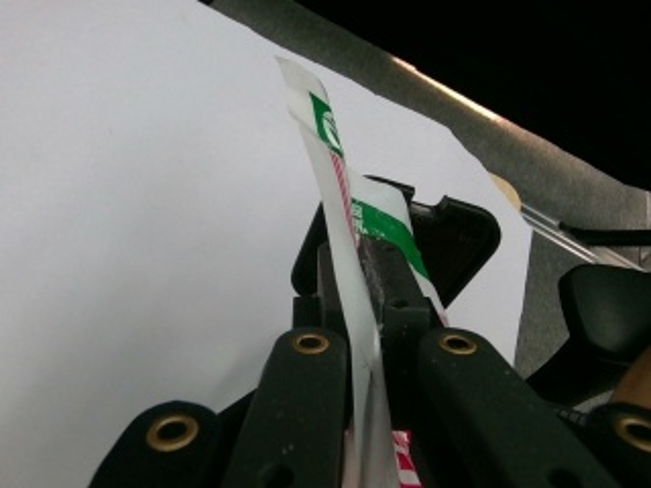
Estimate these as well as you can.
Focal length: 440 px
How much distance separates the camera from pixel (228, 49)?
approx. 40.5 cm
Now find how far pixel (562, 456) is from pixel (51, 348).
approx. 27.1 cm
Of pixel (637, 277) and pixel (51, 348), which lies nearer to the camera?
pixel (51, 348)
